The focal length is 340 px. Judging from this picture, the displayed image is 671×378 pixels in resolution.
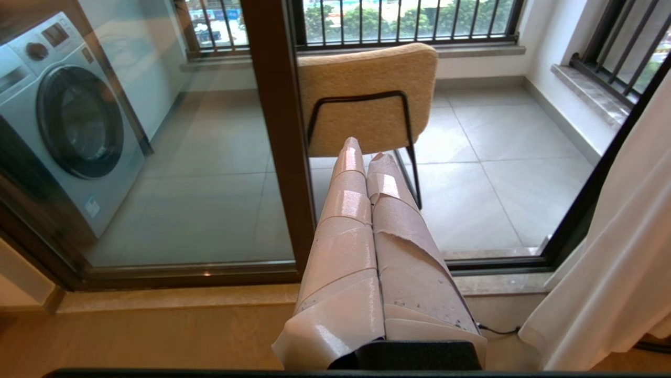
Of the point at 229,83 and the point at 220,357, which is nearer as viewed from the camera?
the point at 229,83

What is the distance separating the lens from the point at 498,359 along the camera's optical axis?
1.150 m

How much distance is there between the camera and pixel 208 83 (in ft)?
2.595

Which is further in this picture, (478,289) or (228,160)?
(478,289)

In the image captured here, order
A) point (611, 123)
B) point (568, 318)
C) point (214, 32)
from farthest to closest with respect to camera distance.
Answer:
point (611, 123), point (568, 318), point (214, 32)

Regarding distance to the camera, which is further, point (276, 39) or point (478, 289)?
point (478, 289)

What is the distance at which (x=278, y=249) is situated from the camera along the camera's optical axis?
1.264 m

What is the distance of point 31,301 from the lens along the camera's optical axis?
1.240 meters

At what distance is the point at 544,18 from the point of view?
213.0cm

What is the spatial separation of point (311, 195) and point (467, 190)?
3.359 feet

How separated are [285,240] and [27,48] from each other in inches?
33.52

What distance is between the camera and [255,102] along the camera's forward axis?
0.825 meters

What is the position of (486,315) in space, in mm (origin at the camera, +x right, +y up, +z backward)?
(565, -451, -1256)

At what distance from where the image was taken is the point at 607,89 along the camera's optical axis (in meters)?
1.776

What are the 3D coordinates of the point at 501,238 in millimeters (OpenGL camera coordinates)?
(750, -199, -1522)

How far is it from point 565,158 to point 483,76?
875 millimetres

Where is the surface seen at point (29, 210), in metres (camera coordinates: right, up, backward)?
(-0.980, -0.050, -1.061)

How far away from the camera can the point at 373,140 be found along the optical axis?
1371 mm

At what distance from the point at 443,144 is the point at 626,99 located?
0.912 m

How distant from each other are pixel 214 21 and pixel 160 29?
119mm

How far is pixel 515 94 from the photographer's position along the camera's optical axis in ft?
7.735

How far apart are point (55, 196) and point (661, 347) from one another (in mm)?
2044

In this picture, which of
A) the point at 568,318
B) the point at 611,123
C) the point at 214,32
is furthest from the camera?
the point at 611,123
